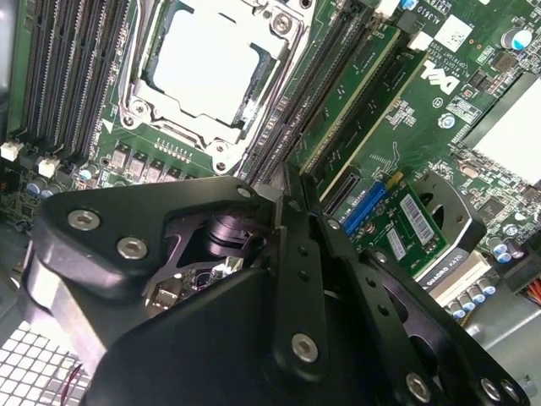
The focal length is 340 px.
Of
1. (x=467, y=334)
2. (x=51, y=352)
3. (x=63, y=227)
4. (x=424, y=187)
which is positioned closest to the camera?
(x=63, y=227)

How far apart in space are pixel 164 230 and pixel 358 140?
0.104 metres

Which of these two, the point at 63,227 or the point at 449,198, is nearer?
the point at 63,227

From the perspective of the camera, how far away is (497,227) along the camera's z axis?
0.680ft

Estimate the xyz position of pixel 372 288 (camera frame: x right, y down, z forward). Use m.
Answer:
(0.029, 0.025, 0.095)

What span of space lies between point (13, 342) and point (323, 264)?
7.10 inches

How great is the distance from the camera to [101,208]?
0.253 ft

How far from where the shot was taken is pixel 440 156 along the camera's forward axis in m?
0.185

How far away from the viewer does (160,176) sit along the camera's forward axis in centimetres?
19.9

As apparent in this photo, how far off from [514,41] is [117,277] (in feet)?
0.596

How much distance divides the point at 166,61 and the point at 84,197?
0.345ft

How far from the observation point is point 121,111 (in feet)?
0.591

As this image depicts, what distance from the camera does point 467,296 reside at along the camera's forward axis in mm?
233

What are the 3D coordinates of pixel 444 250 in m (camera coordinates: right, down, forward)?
(0.069, 0.020, 0.131)

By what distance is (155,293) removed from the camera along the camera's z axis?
0.760ft

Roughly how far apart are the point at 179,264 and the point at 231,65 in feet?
0.329

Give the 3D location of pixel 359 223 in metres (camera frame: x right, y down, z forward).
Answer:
(0.053, 0.014, 0.198)

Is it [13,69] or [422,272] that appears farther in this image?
[13,69]

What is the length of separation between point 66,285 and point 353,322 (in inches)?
2.64

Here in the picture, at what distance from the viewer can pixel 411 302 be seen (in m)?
0.106

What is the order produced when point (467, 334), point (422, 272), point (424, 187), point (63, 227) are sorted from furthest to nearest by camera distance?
1. point (424, 187)
2. point (422, 272)
3. point (467, 334)
4. point (63, 227)

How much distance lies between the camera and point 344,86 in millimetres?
163

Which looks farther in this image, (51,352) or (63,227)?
(51,352)
